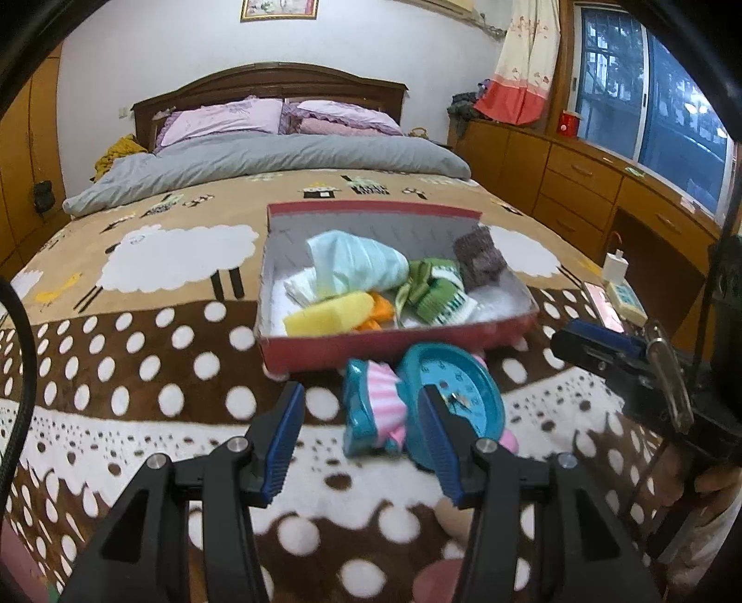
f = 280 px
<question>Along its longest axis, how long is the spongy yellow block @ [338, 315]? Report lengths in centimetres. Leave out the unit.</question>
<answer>7.9</answer>
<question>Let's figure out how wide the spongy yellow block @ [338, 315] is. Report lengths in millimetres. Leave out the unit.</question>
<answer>26</answer>
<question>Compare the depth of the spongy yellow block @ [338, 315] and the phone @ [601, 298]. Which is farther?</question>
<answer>phone</answer>
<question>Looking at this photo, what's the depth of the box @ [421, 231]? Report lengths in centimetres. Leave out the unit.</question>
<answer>35.3</answer>
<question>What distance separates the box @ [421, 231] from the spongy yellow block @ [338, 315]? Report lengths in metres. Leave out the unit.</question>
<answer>0.202</answer>
